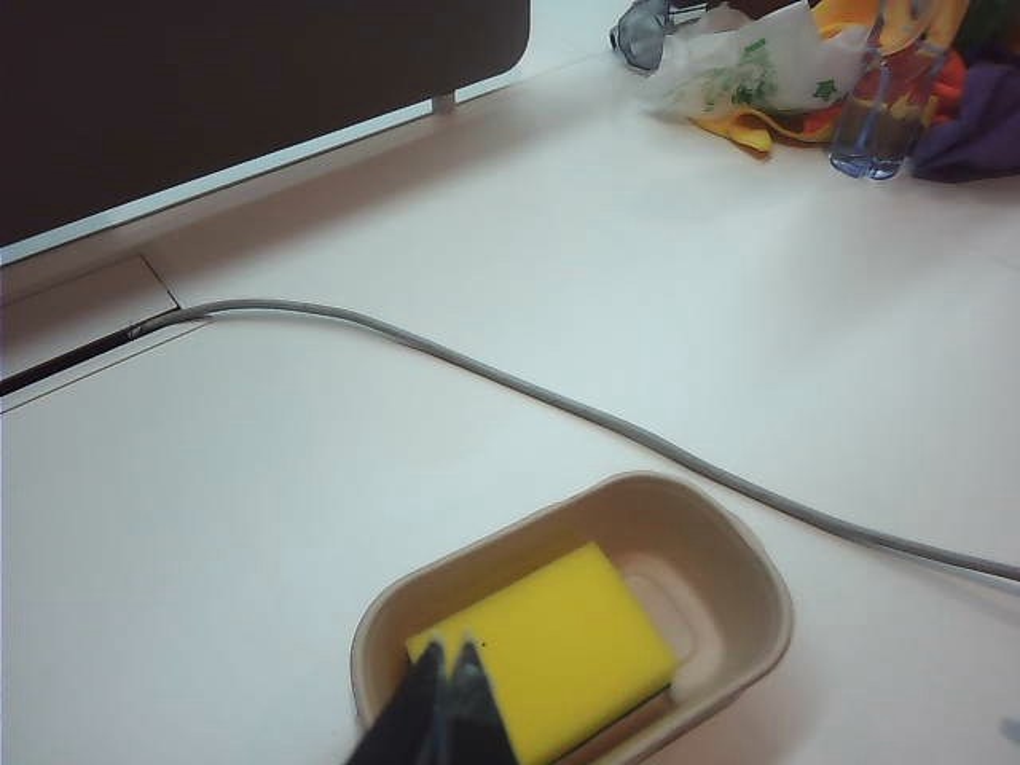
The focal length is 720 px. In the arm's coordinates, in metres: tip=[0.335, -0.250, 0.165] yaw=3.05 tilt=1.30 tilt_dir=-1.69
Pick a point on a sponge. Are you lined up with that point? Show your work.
Sponge: at (552, 644)
Spot straight below the gripper: below the image
Error right in the image ≈ 0.036 m
Error up in the image ≈ 0.059 m
Image right, in the arm's axes = (cos(yaw), sin(yaw)) = (cos(3.05), sin(3.05)) = (-0.996, 0.091)
Image up, in the arm's axes = (-sin(yaw), cos(yaw)) = (-0.091, -0.996)
Move = error right × image right + error up × image up = 0.036 × (-0.996, 0.091) + 0.059 × (-0.091, -0.996) = (-0.041, -0.055) m
New position = tip + move = (0.335, -0.250) + (-0.041, -0.055) = (0.294, -0.305) m
Length of the move = √((-0.041)² + (-0.055)²) = 0.069 m
Lined up (within 0.02 m)? 0.069 ≥ 0.02, so no
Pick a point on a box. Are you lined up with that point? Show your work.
Box: at (749, 561)
Spot straight below the gripper: below the image
Error right in the image ≈ 0.128 m
Error up in the image ≈ 0.096 m
Image right, in the arm's axes = (cos(yaw), sin(yaw)) = (cos(3.05), sin(3.05)) = (-0.996, 0.091)
Image up, in the arm's axes = (-sin(yaw), cos(yaw)) = (-0.091, -0.996)
Move = error right × image right + error up × image up = 0.128 × (-0.996, 0.091) + 0.096 × (-0.091, -0.996) = (-0.136, -0.084) m
New position = tip + move = (0.335, -0.250) + (-0.136, -0.084) = (0.199, -0.334) m
Length of the move = √((-0.136)² + (-0.084)²) = 0.160 m
Lined up (within 0.02 m)? 0.160 ≥ 0.02, so no
